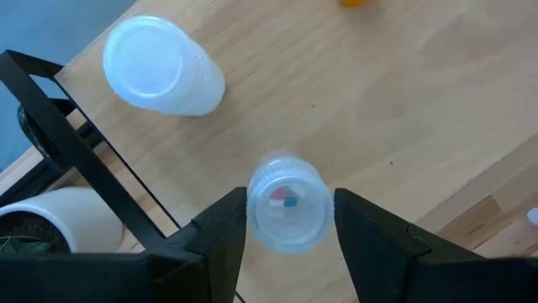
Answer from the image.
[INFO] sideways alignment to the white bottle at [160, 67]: left by 4.8 cm
